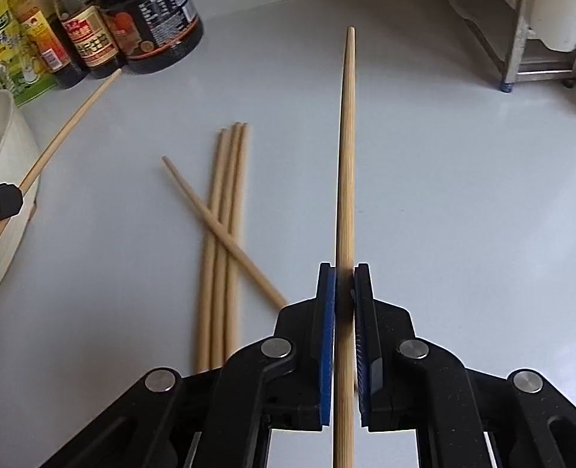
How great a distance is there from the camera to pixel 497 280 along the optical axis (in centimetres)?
19.0

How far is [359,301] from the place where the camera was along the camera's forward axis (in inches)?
3.82

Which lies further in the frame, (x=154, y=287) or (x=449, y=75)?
(x=449, y=75)

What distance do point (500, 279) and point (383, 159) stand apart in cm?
11.6

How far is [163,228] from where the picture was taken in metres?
0.265

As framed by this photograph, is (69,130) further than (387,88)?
No

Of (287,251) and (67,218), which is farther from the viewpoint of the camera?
(67,218)

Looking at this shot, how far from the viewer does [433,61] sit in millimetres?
282

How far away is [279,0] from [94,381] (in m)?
0.442

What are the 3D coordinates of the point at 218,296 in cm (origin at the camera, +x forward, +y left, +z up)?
(22.5, 4.4, -3.9)

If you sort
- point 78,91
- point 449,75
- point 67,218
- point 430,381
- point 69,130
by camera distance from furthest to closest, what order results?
point 78,91 → point 67,218 → point 449,75 → point 69,130 → point 430,381

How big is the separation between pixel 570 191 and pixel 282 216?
8.12 inches

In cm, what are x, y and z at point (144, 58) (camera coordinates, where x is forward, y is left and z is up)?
(35.1, 16.6, 18.7)

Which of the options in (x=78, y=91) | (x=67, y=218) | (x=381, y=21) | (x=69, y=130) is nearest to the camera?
(x=69, y=130)

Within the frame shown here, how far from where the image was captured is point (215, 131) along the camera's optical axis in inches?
11.77

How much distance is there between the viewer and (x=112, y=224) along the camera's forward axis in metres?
0.279

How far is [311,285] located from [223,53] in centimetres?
27.4

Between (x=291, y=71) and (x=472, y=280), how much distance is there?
0.785 feet

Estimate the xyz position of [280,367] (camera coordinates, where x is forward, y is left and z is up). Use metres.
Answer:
(0.075, 0.002, -0.029)

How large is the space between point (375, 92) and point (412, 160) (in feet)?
0.252

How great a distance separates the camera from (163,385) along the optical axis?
69 millimetres

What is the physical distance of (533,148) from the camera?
0.220m

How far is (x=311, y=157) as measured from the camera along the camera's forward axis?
262 mm
